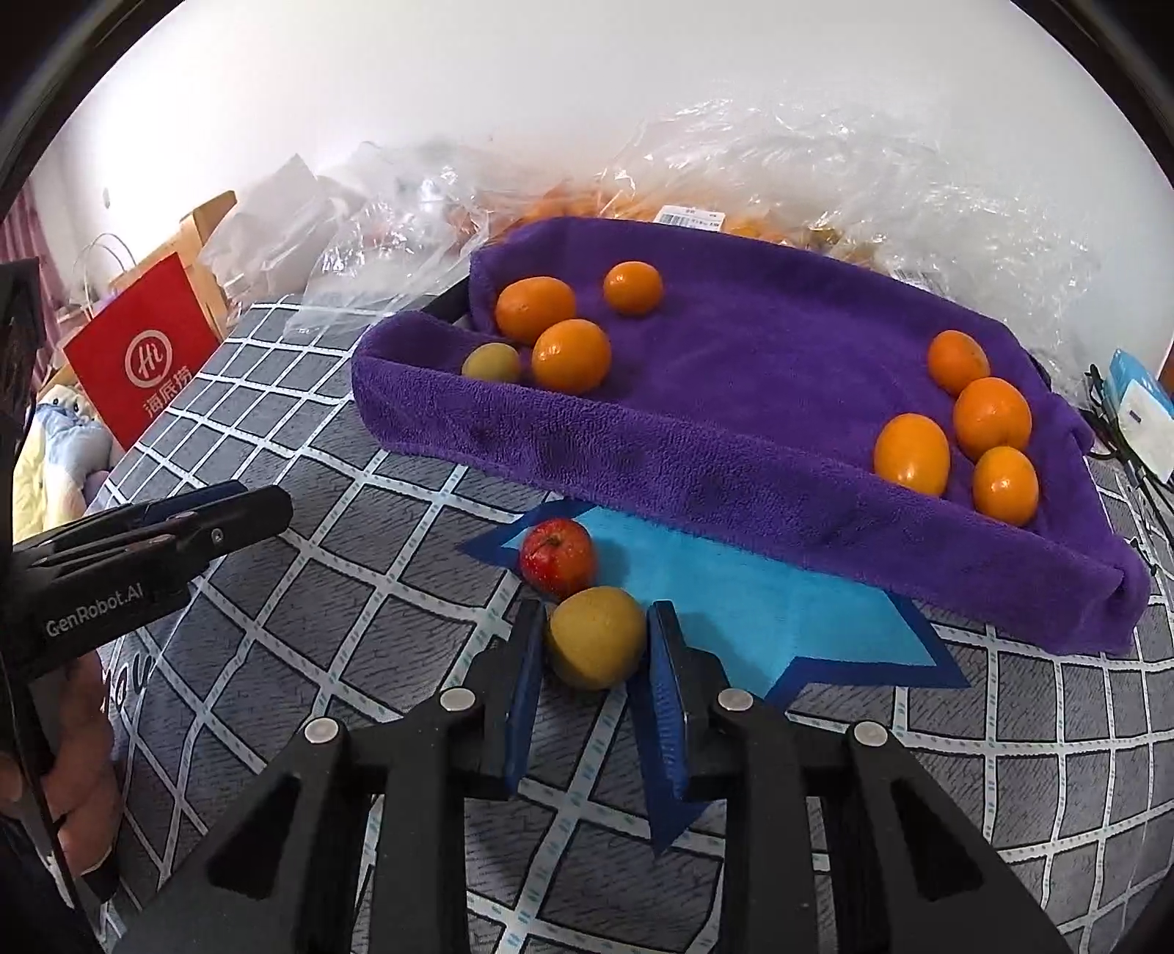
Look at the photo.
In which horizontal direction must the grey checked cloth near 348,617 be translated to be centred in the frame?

right

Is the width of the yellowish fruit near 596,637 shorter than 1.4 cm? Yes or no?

No.

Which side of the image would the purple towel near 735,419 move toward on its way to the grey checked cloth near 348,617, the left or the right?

left

